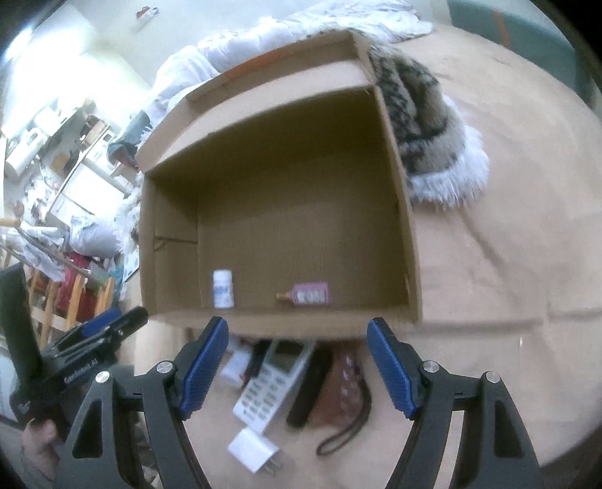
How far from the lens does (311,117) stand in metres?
0.179

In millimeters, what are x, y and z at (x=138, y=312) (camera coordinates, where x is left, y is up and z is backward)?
(150, -48, -174)

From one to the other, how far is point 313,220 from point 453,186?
0.559ft

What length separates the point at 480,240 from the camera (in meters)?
0.199

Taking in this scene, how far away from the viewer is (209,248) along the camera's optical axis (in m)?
0.318

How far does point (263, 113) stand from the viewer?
17.2 cm

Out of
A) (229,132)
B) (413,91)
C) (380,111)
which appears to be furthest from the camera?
(413,91)

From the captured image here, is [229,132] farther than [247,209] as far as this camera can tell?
No

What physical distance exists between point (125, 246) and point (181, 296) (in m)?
0.267

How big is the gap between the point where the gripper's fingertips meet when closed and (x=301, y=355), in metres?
0.109

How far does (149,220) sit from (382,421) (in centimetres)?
34.4

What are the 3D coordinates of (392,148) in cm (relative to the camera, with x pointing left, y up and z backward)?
(-6.4, 7.7, -13.7)

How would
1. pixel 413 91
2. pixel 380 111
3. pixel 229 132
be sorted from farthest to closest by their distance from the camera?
pixel 413 91
pixel 229 132
pixel 380 111

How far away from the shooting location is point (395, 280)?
220mm

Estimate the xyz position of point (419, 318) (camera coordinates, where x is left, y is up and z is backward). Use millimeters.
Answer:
(-76, -36, -130)

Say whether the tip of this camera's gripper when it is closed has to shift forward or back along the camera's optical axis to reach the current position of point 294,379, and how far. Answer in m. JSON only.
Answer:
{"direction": "forward", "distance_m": 0.081}

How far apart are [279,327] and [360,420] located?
0.404 ft

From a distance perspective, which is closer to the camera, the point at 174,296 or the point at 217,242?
the point at 174,296

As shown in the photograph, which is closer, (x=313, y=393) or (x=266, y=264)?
(x=313, y=393)

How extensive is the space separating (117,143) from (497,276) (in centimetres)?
78.4

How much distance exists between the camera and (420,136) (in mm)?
242

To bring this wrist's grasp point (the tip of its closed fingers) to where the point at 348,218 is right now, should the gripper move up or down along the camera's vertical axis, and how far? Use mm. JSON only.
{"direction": "up", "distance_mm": 82}

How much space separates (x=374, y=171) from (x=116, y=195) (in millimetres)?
3004

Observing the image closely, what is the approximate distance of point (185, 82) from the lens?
44.6cm

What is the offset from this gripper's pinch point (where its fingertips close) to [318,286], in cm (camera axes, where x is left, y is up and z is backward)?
(-1.9, 0.9, -11.6)

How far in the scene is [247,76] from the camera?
26.7 cm

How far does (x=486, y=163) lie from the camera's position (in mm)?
193
